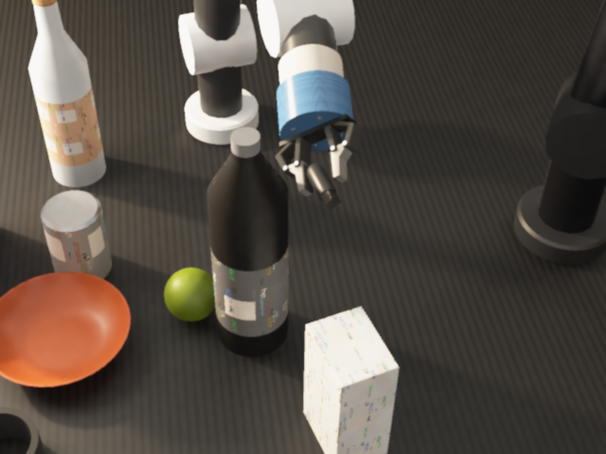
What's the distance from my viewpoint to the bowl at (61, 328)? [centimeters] 117.2 centimetres.
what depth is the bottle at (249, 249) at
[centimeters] 101.5 centimetres.
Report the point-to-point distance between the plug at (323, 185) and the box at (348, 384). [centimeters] 21.2 centimetres.
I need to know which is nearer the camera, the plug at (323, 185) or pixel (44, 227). The plug at (323, 185).
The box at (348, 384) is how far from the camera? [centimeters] 92.8 centimetres.
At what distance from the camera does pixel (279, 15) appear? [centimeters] 106.3 centimetres.
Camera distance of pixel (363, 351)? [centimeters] 95.7 centimetres.
